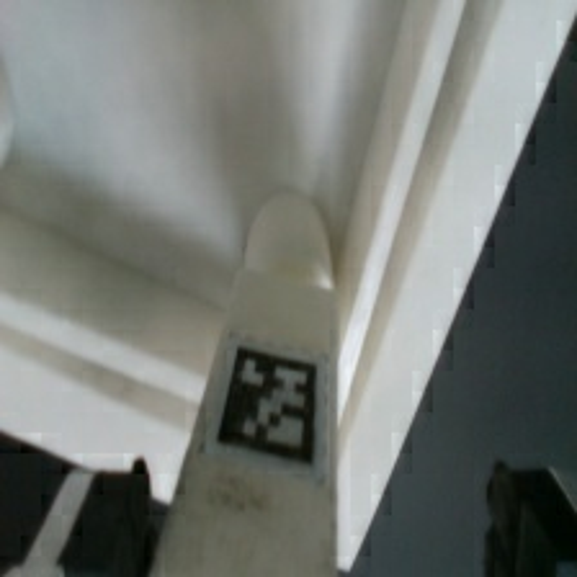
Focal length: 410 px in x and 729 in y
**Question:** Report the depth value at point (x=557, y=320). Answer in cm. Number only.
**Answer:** 18.0

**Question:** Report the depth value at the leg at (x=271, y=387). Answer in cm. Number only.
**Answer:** 9.8

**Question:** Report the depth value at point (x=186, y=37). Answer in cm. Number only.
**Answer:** 13.6

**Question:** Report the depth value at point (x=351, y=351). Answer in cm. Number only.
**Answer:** 14.3

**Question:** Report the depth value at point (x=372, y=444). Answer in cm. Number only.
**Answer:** 15.4

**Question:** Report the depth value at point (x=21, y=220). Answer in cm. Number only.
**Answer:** 14.4

